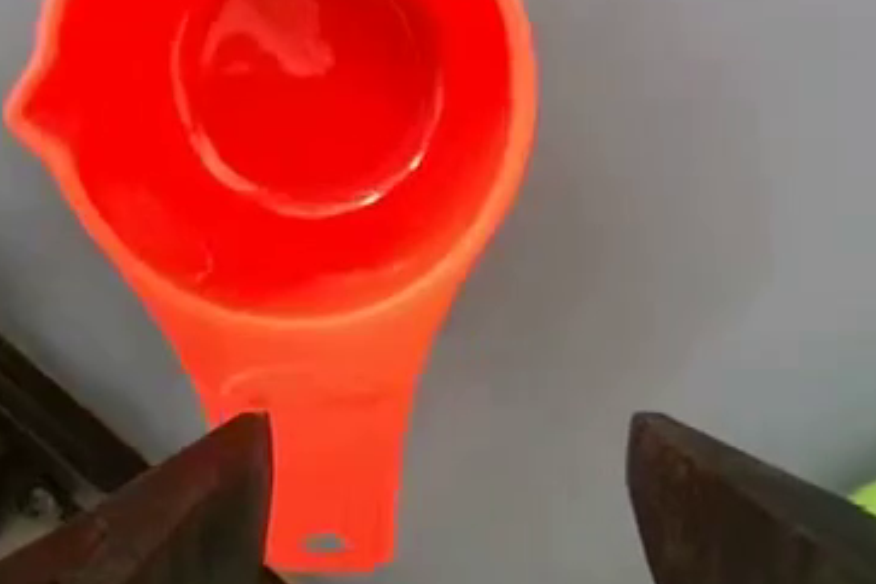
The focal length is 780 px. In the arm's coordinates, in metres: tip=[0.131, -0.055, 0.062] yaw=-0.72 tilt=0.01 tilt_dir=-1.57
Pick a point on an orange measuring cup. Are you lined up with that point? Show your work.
Orange measuring cup: pixel (269, 109)
Spot straight below the gripper: (437, 357)
Gap right in the image ≈ -0.033 m
Gap up in the image ≈ 0.038 m
Image right, in the arm's axes = (cos(yaw), sin(yaw)) = (cos(-0.72), sin(-0.72)) = (0.752, -0.659)
Image up, in the arm's axes = (-sin(yaw), cos(yaw)) = (0.659, 0.752)
Move = gap right × image right + gap up × image up = -0.033 × (0.752, -0.659) + 0.038 × (0.659, 0.752) = (0.000, 0.050) m
New position = tip + move = (0.131, -0.055) + (0.000, 0.050) = (0.131, -0.005) m
Distance to move = √(0.000² + 0.050²) = 0.050 m
Lined up (within 0.02 m)? 0.050 ≥ 0.02, so no
